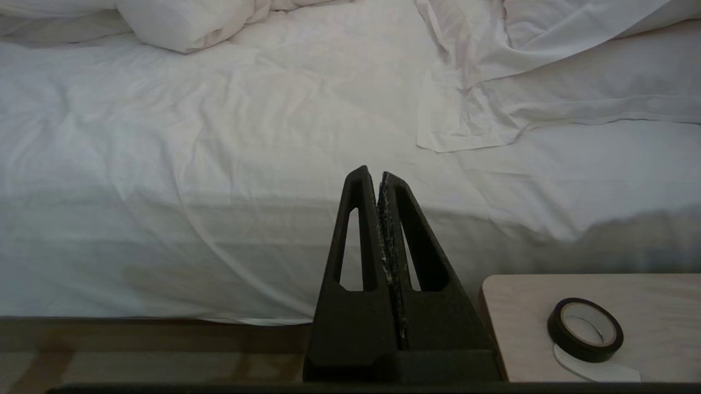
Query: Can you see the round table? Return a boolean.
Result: False
Query: Give the pixel coordinates of the small wooden table.
Result: (549, 308)
